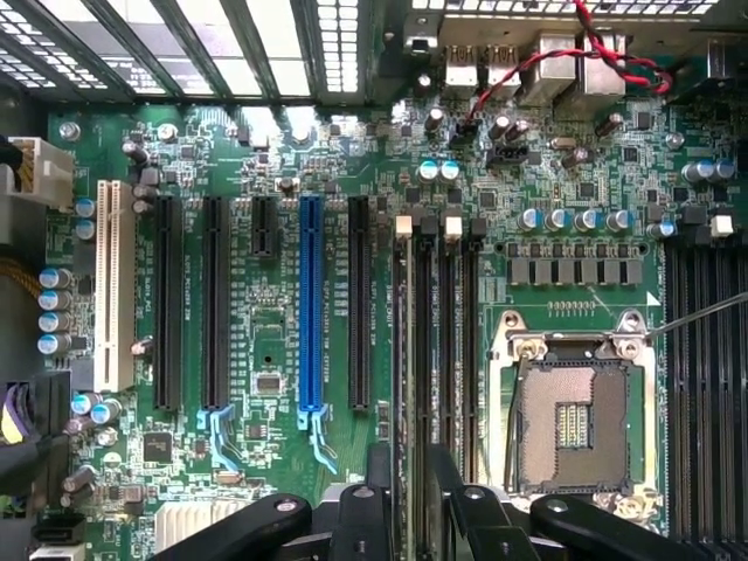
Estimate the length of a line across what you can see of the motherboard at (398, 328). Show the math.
True size ≈ 26.3 cm
Edges: (50, 331), (654, 326)
Apparent size = √((654 - 50)² + (331 - 326)²) = 604 px
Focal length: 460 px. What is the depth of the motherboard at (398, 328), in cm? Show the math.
Depth = focal length × true size / apparent size = 460 × 26.3 / 604 = 20.0 cm
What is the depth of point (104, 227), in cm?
18.4
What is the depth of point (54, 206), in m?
0.193
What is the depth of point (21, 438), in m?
0.154
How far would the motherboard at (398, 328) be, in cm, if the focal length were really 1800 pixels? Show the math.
Depth = focal length × true size / apparent size = 1800 × 26.3 / 604 = 78.4 cm
